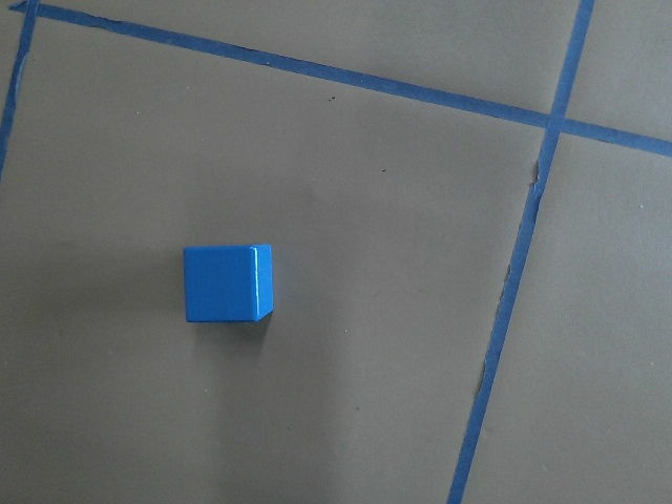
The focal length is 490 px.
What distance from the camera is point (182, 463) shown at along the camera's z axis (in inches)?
14.74

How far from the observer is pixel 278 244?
0.363 meters

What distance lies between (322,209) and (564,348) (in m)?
0.201

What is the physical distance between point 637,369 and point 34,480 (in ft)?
1.535

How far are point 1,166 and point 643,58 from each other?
1.581 ft

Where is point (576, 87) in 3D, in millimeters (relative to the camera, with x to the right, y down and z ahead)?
(169, -115, 341)

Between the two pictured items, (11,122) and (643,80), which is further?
(11,122)

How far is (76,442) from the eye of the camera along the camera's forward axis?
1.248 ft

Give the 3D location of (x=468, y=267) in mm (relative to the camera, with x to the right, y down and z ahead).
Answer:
(95, 12, 352)

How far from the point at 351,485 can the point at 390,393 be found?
76 mm

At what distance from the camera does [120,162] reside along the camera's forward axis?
14.56 inches

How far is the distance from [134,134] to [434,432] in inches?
12.43

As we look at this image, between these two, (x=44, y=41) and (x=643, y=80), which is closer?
(x=643, y=80)

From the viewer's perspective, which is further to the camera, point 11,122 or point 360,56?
point 11,122

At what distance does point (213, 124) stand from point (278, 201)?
0.247ft

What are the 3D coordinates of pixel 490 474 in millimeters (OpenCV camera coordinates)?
(112, 164, 355)

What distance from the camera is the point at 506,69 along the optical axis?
345 mm

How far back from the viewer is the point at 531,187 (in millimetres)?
346

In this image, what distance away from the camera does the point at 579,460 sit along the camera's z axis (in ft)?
1.148

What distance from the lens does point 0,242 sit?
14.96 inches

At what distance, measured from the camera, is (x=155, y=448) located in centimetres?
37.6
